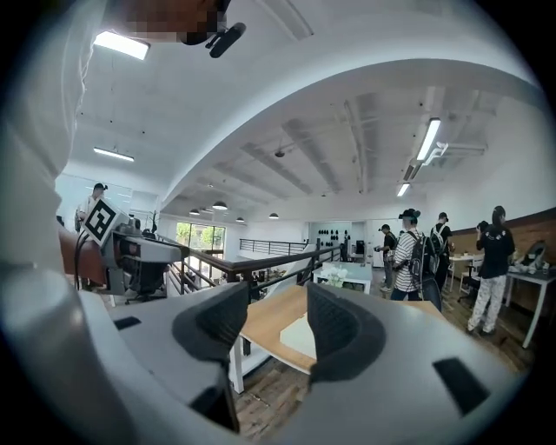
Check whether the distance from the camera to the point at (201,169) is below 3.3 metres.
Yes

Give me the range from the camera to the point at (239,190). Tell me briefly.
6.31 metres.

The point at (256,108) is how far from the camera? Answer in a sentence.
I'd say 0.93 metres.

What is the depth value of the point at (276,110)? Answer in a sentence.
It's roughly 0.85 metres from the lens.

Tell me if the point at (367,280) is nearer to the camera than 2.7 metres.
Yes

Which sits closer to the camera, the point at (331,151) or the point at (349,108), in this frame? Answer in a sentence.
The point at (349,108) is nearer the lens.

